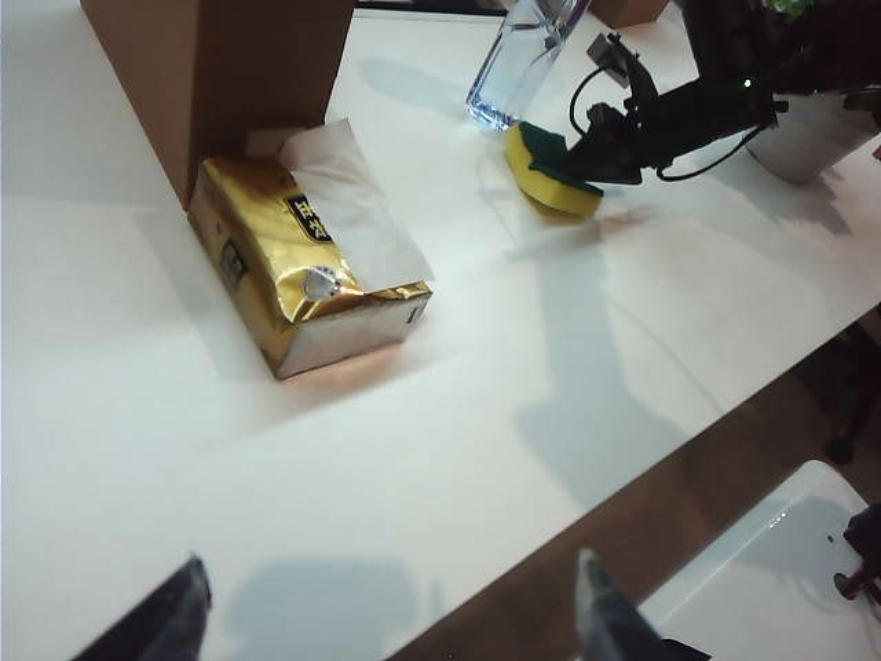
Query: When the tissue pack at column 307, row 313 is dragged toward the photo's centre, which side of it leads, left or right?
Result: Right.
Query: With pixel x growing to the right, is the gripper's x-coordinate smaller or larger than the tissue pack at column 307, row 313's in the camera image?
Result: Larger.
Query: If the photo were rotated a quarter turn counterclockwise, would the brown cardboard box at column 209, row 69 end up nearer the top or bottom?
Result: Bottom.
